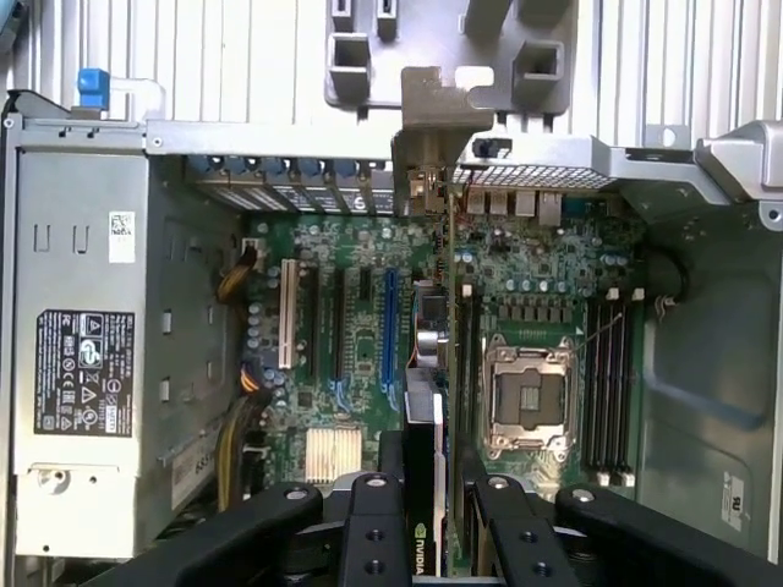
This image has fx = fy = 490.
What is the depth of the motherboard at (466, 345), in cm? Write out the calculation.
Real size ≈ 31.9 cm
Edge pixels: (244, 343), (640, 348)
Size in pixels = sqrt((640 - 244)^2 + (348 - 343)^2) = 396 px
Distance from the camera = focal length * real size / size in pixels = 490 * 31.9 / 396 = 39.5 cm
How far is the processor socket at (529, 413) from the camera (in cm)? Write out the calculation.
Real size ≈ 8.1 cm
Edge pixels: (528, 449), (531, 349)
Size in pixels = sqrt((531 - 528)^2 + (449 - 349)^2) = 100 px
Distance from the camera = focal length * real size / size in pixels = 490 * 8.1 / 100 = 39.7 cm
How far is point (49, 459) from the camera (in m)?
0.247
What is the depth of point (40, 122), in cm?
24.1
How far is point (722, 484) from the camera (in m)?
0.294
